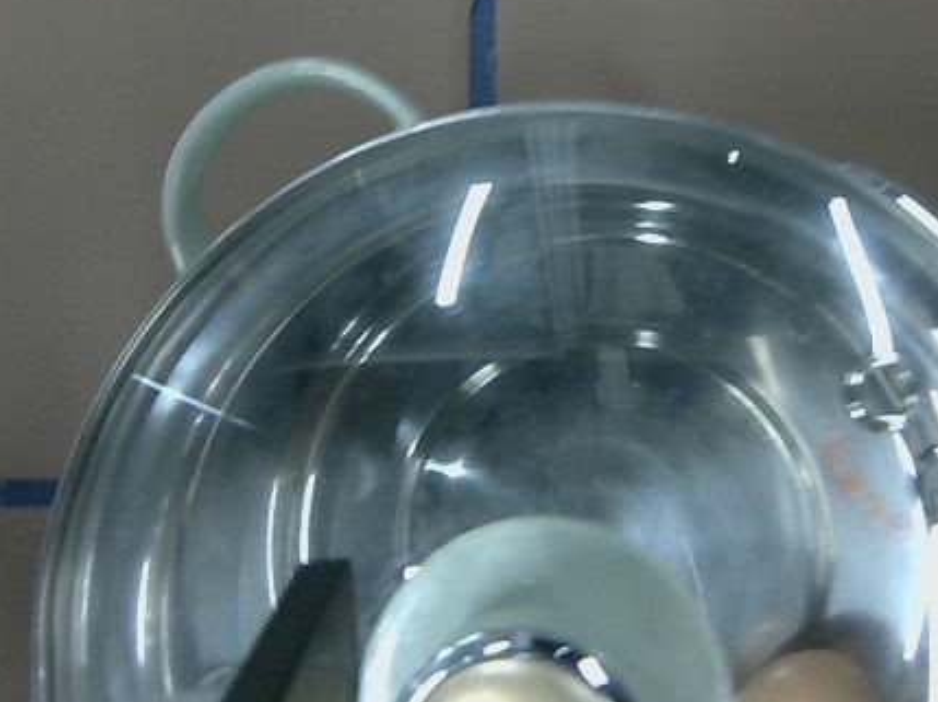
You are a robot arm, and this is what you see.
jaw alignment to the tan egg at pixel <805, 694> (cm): right 5, down 9
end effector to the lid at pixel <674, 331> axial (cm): 14
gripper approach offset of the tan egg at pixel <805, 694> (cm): 12
